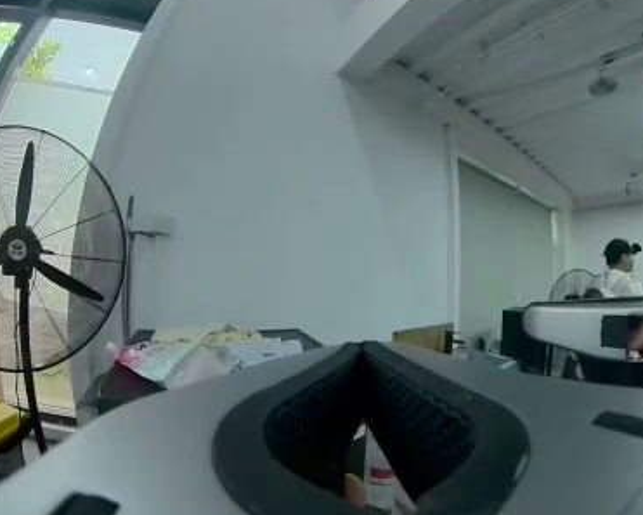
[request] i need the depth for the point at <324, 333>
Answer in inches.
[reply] 56.5 inches, roughly.
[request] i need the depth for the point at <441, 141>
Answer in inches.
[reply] 76.1 inches, roughly.
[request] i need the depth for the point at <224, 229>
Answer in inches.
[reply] 46.4 inches, roughly.
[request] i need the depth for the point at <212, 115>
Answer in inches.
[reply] 43.8 inches, roughly.
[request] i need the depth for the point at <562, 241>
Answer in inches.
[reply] 152.5 inches, roughly.
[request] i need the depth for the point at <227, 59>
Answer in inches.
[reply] 43.9 inches, roughly.
